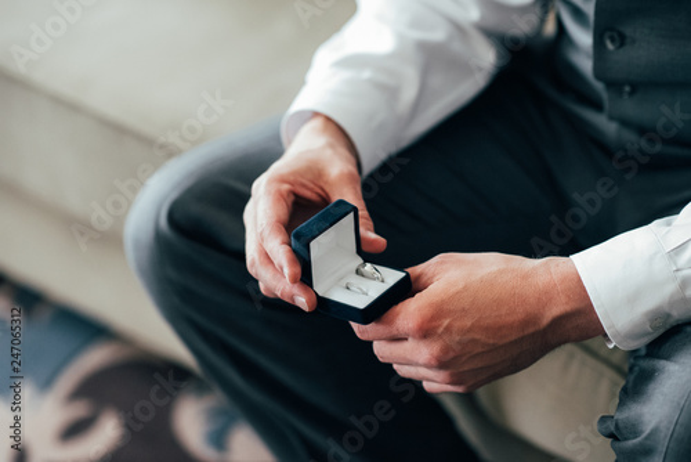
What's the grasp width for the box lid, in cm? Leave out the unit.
4.8

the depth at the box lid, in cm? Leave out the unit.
61.0

